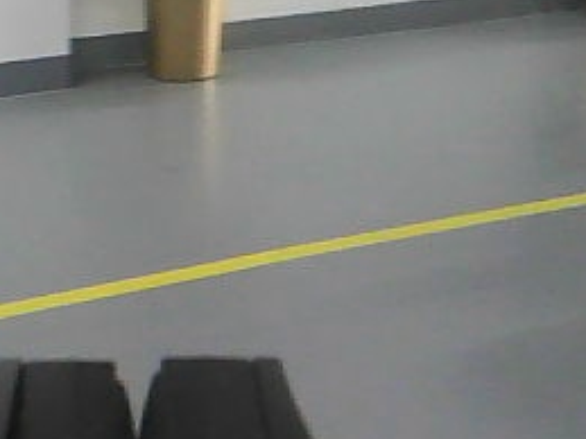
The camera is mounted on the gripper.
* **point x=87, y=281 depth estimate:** 225.6 cm.
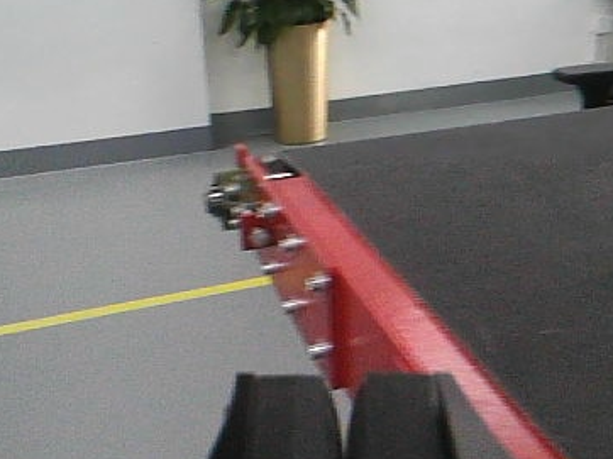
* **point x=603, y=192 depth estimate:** 76.7 cm.
